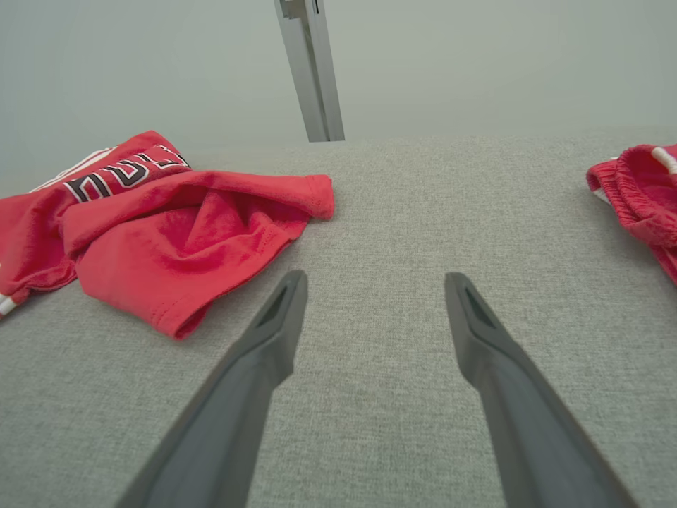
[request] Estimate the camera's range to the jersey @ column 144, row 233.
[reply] The range from the camera to the jersey @ column 144, row 233 is 22cm.
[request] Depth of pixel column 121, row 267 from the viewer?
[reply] From where the picture was taken, pixel column 121, row 267 is about 20cm away.
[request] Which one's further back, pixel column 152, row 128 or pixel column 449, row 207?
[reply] Comparing pixel column 449, row 207 and pixel column 152, row 128, the more distant object is pixel column 152, row 128.
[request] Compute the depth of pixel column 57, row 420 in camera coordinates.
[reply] The camera sees pixel column 57, row 420 at a depth of 18cm.
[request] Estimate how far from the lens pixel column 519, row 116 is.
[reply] From where the picture was taken, pixel column 519, row 116 is about 61cm away.
